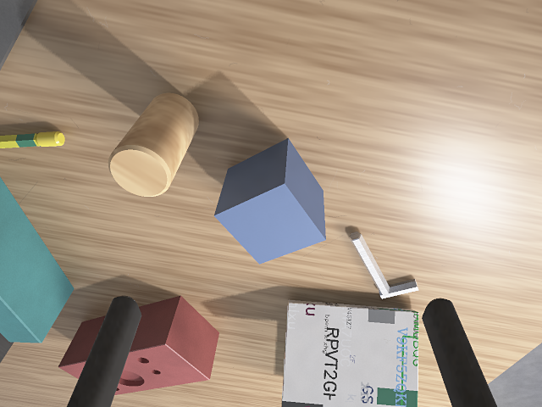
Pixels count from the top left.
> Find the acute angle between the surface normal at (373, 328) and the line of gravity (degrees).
48
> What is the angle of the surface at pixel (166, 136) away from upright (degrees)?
0
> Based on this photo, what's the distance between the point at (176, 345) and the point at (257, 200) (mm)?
150
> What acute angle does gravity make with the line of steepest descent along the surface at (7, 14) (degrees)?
90
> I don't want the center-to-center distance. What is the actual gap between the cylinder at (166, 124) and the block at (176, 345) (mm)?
137
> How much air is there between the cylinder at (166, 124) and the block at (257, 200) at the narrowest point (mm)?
26
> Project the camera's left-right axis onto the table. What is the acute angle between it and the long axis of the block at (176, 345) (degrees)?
27
